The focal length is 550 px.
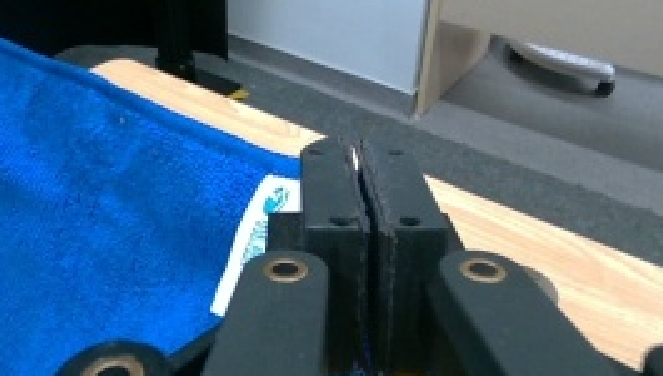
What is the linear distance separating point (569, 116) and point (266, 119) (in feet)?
4.626

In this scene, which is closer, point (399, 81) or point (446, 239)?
point (446, 239)

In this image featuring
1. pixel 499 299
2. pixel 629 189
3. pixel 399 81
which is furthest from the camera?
pixel 399 81

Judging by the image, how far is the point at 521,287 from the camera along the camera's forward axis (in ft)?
0.222

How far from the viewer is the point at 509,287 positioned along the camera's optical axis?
0.222ft

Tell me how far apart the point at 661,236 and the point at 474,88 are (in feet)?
2.448

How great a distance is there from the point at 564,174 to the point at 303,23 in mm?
926

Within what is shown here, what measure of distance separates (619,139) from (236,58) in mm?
1291

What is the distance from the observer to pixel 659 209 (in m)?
1.397

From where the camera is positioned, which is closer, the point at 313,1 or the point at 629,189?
the point at 629,189

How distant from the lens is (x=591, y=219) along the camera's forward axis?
1.354 m

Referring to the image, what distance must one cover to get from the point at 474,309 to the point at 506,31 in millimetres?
1521

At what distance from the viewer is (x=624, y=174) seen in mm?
1499

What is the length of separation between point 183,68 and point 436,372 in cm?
180.4

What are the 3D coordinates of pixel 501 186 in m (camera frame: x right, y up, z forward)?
(0.441, 0.006, 1.442)

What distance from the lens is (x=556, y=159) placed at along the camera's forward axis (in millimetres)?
1542

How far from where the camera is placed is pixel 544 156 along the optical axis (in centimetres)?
154.7

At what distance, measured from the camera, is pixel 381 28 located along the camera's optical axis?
1.614 m

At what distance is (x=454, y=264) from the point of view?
71 millimetres

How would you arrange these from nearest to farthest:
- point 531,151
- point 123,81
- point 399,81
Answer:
1. point 123,81
2. point 531,151
3. point 399,81

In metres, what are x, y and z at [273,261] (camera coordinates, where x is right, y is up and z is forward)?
(-0.008, -0.010, 0.072)

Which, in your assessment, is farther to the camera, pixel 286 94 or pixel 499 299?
pixel 286 94

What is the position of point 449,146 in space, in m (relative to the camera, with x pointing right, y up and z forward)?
(0.335, 0.121, 1.575)
